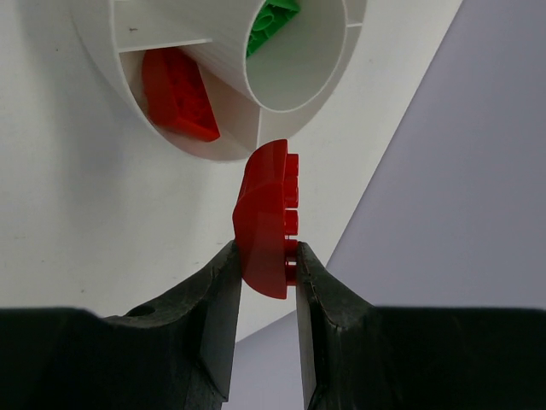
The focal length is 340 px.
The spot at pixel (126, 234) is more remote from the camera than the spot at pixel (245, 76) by 6.6 in.
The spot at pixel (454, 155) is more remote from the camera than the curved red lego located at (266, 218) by 14.0 in.
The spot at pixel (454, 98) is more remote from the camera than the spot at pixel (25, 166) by 9.6 in.
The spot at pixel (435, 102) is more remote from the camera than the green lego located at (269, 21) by 12.0 in.
